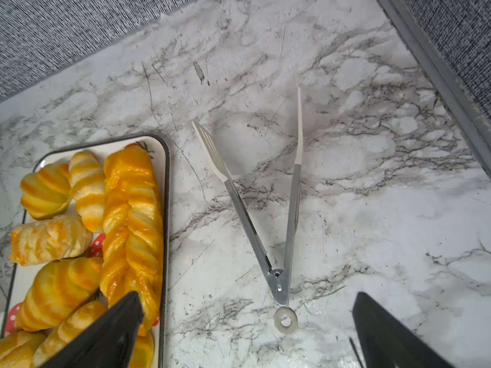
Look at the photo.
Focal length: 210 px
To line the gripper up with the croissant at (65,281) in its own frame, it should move 0.251 metres to the left and 0.146 metres down.
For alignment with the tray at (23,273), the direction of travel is left.
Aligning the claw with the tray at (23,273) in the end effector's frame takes 0.365 metres to the left and 0.180 metres down.
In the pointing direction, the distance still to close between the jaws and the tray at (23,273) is 0.179 metres.
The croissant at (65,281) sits 0.321 metres from the gripper's fingertips.
